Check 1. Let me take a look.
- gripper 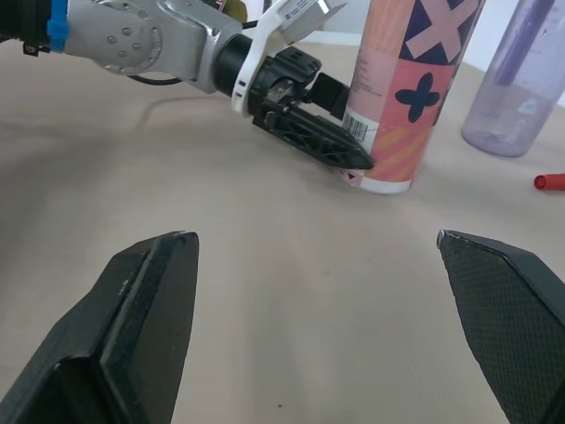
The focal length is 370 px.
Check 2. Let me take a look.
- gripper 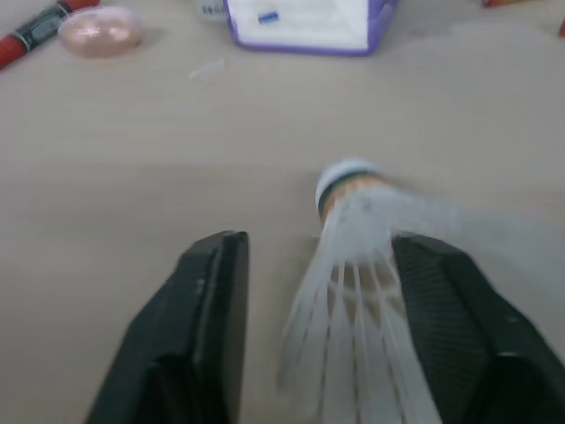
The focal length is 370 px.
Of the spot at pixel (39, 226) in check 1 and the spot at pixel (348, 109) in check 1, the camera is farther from the spot at pixel (348, 109) in check 1.
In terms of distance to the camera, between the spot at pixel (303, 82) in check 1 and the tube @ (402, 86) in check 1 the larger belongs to the spot at pixel (303, 82) in check 1.
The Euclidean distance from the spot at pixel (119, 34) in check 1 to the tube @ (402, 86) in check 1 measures 190 mm.
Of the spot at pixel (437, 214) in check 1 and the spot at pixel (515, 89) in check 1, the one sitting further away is the spot at pixel (515, 89) in check 1.
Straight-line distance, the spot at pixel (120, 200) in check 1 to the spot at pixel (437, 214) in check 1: 211 mm.
